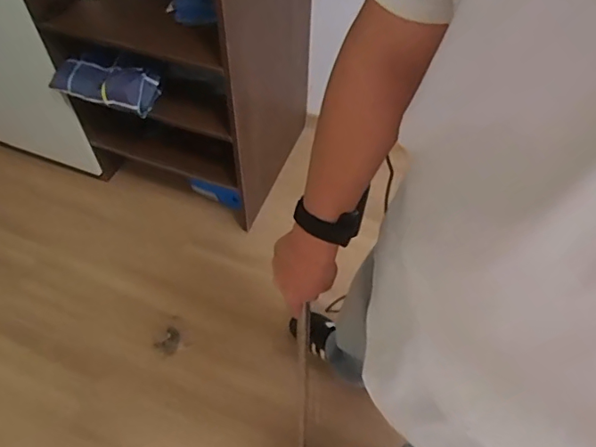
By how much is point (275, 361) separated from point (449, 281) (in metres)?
1.116

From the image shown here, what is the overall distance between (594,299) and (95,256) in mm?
1513

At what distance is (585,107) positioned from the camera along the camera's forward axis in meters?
0.199

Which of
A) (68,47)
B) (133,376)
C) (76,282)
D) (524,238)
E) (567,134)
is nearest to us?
(567,134)

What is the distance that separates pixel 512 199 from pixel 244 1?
47.80 inches

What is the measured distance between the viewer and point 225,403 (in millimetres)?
1303

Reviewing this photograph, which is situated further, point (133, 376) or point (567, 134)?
point (133, 376)

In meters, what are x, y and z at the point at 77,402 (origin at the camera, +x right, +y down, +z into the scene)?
(-0.600, 0.487, 1.323)

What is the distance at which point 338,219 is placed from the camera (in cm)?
51.8

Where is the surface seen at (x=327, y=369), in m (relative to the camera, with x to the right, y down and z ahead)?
(0.067, 0.345, 1.210)

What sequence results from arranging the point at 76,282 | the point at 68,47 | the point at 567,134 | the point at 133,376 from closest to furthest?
the point at 567,134 → the point at 68,47 → the point at 133,376 → the point at 76,282

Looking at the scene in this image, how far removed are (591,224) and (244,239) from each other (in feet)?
4.784

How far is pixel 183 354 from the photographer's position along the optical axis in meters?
1.405

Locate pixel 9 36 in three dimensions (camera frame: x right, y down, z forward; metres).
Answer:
(-0.743, -0.481, 1.204)

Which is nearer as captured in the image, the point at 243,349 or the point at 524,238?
the point at 524,238

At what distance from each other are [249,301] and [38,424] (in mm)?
660

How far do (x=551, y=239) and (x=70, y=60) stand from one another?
133.5 cm

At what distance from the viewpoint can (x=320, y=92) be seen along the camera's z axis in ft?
6.262

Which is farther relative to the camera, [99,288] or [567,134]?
[99,288]

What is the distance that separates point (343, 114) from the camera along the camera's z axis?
1.454 ft

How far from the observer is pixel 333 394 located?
1.264 m

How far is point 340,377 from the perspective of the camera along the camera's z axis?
1182 mm

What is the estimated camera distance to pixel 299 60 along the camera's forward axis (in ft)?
5.729
